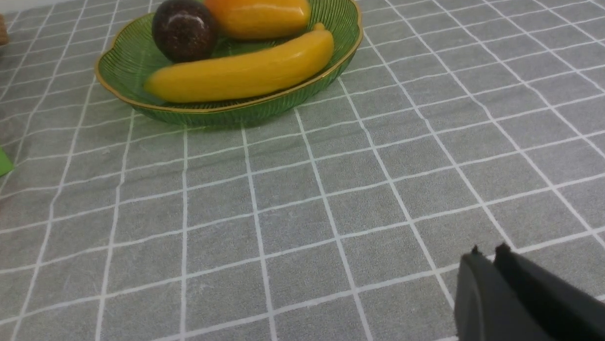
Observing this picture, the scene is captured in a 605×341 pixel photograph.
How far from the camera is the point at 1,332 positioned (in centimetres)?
26.2

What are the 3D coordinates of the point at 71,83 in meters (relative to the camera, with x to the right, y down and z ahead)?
(-0.249, -0.094, 0.492)

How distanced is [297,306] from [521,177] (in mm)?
175

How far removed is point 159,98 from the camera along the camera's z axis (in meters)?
0.434

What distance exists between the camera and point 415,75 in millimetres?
415

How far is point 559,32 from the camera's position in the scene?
43.9cm

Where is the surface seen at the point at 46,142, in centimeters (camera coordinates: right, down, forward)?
(-22.9, -2.5, 40.8)

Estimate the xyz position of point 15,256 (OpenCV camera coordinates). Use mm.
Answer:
(-193, 58, 306)

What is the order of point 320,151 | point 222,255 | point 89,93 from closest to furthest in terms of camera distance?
point 222,255 → point 320,151 → point 89,93

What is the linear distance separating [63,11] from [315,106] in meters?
0.494

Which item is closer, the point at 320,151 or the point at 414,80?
the point at 320,151

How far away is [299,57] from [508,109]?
182 millimetres

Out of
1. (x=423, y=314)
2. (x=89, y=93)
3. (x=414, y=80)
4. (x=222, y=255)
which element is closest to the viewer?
(x=423, y=314)

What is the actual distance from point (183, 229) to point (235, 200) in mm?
41

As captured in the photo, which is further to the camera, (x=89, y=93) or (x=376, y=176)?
(x=89, y=93)

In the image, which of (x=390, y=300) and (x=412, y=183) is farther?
(x=412, y=183)

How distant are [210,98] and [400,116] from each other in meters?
0.170

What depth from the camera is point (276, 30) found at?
481 mm

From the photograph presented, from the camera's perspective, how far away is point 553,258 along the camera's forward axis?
0.249m

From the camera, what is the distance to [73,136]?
0.410 metres

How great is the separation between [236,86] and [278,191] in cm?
12.5

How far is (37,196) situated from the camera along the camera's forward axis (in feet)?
1.154

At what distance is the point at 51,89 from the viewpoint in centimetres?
48.6
